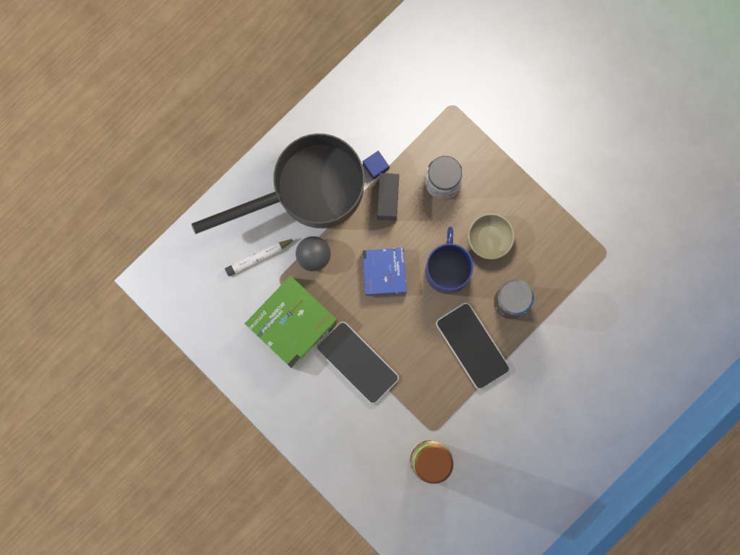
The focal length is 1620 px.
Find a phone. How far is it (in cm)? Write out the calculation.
Position in the image: (472, 346)
Edges: (451, 311), (495, 380)
Size in pixels = √((495 − 451)² + (380 − 311)²) = 82 px
True size ≈ 15.4 cm
Depth = focal length × true size ÷ size in pixels = 1620 × 15.4 ÷ 82 = 304.2 cm
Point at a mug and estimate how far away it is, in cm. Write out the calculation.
Position in the image: (449, 267)
Edges: (432, 250), (470, 277)
Size in pixels = √((470 − 432)² + (277 − 250)²) = 47 px
True size ≈ 8.8 cm
Depth = focal length × true size ÷ size in pixels = 1620 × 8.8 ÷ 47 = 303.3 cm
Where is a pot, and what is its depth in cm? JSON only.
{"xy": [308, 184], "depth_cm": 309.8}
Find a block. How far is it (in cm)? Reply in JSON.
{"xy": [376, 165], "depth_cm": 306.6}
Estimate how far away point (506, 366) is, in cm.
305.9
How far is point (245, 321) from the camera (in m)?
3.082
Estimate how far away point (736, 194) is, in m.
3.094
